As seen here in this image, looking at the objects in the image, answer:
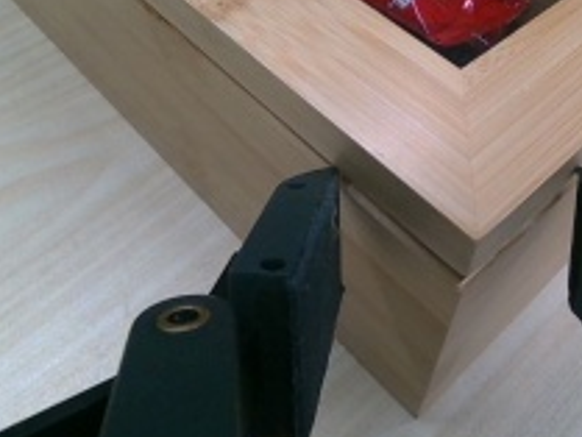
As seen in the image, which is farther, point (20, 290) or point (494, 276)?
point (20, 290)

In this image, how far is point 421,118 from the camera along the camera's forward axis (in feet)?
0.272

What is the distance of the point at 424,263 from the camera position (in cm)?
8.7

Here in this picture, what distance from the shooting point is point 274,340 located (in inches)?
2.88

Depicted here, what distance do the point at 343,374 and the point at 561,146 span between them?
0.099 metres

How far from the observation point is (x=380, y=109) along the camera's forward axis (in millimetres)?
84

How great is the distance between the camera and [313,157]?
3.80 inches

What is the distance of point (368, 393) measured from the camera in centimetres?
15.7

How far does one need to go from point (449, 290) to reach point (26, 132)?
6.81 inches

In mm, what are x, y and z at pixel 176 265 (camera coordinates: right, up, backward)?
(-31, -13, -183)

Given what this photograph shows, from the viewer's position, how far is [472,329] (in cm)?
11.3

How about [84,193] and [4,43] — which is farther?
[4,43]

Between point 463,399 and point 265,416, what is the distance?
0.092m

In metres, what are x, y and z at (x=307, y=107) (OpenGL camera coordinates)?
(0.003, 0.016, -0.087)

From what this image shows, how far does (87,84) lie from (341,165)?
6.32 inches

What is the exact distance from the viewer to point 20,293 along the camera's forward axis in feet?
0.601

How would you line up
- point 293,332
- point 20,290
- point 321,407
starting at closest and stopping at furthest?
point 293,332 → point 321,407 → point 20,290

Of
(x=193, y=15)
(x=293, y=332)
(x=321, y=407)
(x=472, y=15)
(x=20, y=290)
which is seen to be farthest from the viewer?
(x=20, y=290)

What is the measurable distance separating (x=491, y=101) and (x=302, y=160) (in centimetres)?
3.2

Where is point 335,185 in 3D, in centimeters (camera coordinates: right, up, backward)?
(0.7, 0.5, -9.0)

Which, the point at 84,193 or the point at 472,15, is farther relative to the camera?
the point at 84,193

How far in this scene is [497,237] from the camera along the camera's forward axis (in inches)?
3.08
